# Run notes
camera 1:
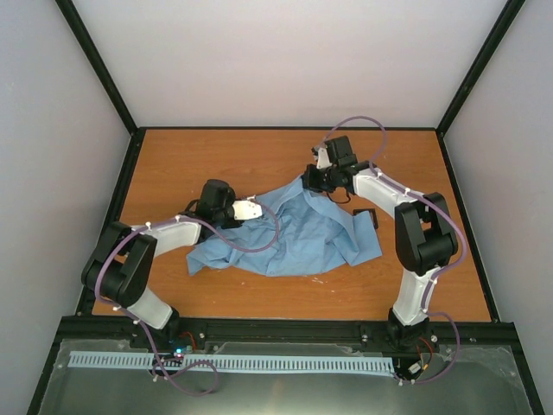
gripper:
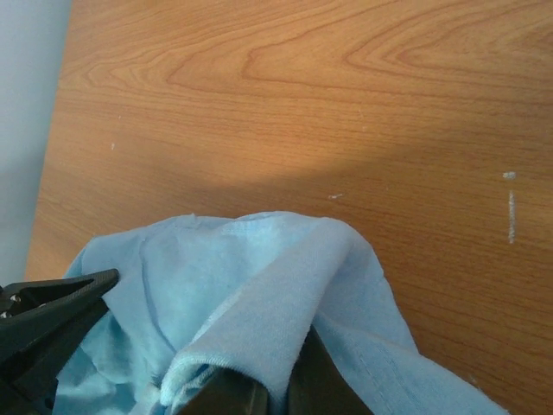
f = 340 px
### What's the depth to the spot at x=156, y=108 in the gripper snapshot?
34.4 centimeters

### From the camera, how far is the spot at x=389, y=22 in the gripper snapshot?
19.7 centimeters

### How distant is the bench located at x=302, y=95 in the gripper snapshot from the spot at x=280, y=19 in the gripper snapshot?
6.7 centimeters

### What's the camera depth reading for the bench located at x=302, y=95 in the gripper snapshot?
23.2 centimeters

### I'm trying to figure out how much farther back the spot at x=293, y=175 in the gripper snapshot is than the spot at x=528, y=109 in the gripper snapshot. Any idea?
7.9 centimeters

